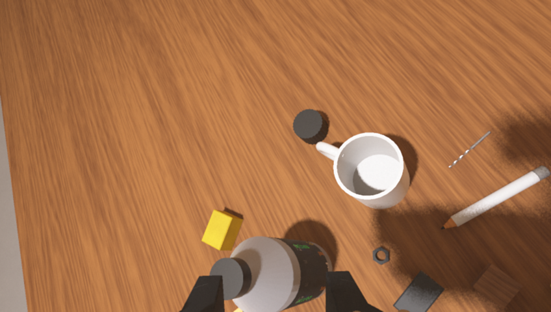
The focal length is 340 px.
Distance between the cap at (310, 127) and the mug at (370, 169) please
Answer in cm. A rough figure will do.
9
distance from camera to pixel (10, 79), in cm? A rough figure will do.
82
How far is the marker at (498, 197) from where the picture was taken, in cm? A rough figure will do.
33
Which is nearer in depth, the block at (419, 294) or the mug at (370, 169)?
block
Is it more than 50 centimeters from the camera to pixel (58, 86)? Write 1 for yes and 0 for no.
1
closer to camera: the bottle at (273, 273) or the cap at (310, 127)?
bottle
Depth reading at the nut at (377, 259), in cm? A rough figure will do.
36
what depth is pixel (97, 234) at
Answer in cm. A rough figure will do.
56
